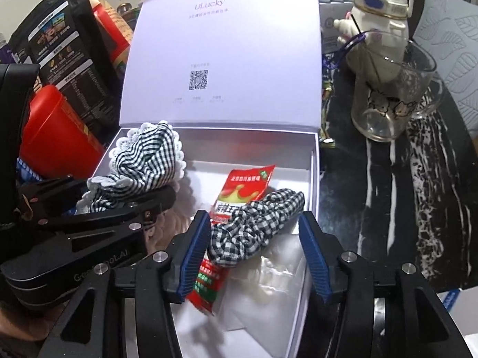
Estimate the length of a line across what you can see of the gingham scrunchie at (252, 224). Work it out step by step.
Actual size ≈ 3.1 cm
Opposite edges: (242, 206), (268, 244)
Size in pixels = sqrt((268 - 242)^2 + (244 - 206)^2) = 46 px
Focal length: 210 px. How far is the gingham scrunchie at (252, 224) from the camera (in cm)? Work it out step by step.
Depth = focal length * actual size / size in pixels = 210 * 3.1 / 46 = 14.2 cm
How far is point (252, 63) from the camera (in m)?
0.17
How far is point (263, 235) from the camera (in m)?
0.13
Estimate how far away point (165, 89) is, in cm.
19.5
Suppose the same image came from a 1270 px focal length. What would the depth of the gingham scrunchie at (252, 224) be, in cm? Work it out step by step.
Depth = focal length * actual size / size in pixels = 1270 * 3.1 / 46 = 85.6 cm
